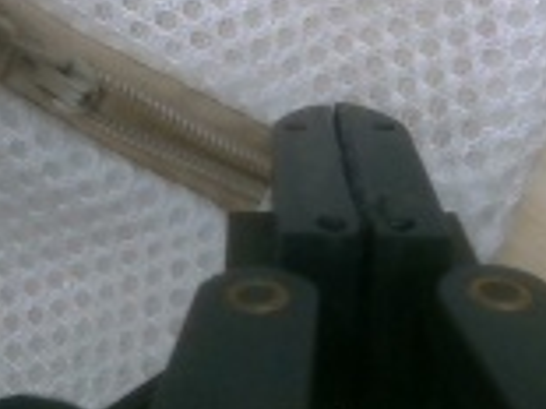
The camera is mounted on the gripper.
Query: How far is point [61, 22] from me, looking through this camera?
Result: approximately 11.1 cm
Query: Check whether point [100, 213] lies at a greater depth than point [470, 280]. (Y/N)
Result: Y
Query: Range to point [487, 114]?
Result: approximately 10.4 cm
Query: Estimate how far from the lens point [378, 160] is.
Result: approximately 7.9 cm
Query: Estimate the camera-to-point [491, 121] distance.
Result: approximately 10.4 cm
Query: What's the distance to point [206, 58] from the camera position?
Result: approximately 10.9 cm
